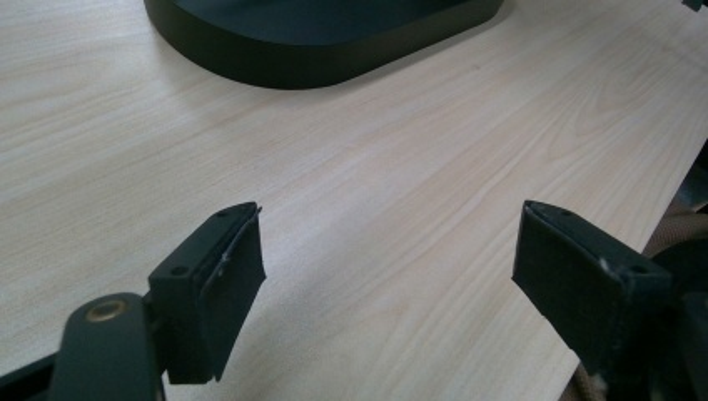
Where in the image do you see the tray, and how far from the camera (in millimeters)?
(319, 50), 182 millimeters

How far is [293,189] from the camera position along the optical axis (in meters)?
0.169

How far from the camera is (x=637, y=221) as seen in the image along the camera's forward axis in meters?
0.214

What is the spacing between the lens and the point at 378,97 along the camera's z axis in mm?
214

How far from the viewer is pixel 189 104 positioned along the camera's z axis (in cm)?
17.8

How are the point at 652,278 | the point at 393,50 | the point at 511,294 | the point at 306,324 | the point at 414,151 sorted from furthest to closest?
the point at 393,50 → the point at 414,151 → the point at 511,294 → the point at 306,324 → the point at 652,278

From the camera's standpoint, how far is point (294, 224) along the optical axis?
161 mm

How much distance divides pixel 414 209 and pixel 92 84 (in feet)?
0.543

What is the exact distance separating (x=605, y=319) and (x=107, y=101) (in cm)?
20.3

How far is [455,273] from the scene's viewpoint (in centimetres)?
16.8

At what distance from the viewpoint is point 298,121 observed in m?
0.190

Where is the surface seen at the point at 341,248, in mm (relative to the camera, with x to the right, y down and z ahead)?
(-6, 21, 160)

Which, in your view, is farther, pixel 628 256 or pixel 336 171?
pixel 336 171

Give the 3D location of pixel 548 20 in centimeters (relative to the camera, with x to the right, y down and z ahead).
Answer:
(16.9, -15.7, 31.4)

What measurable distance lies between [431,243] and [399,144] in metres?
0.059

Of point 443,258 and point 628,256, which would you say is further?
point 443,258

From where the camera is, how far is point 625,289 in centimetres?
6.5

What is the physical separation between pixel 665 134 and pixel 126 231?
0.353 meters
